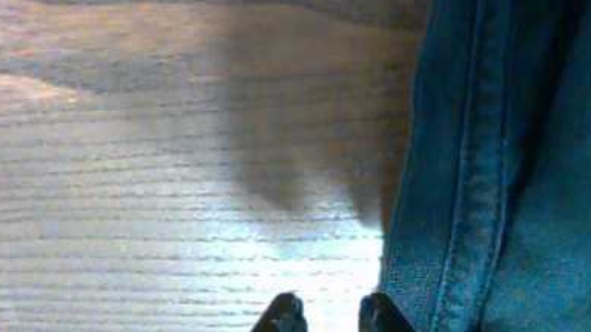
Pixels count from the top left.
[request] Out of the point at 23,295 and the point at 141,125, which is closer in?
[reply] the point at 141,125
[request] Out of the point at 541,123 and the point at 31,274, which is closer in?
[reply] the point at 541,123
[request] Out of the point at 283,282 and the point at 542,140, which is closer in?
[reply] the point at 542,140
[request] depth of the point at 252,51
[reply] 109 millimeters
